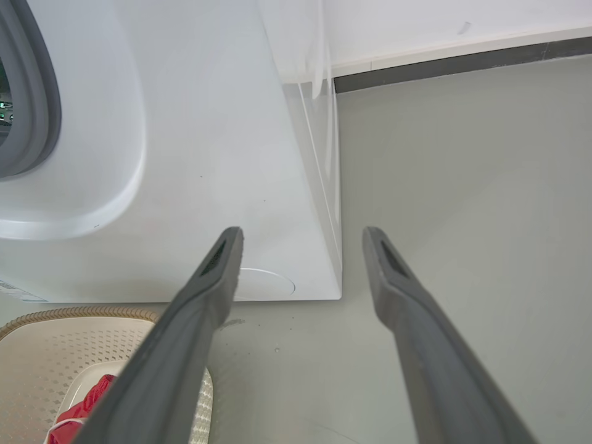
point (387,172) vs point (71,174) depth delta: 0.319 m
point (438,63) vs point (15,398) farther: Point (438,63)
point (343,32) depth from viewpoint: 0.704 m
depth diff point (345,91) - point (190,157): 0.585 m
3D dist point (438,63) to point (190,157): 0.739 m
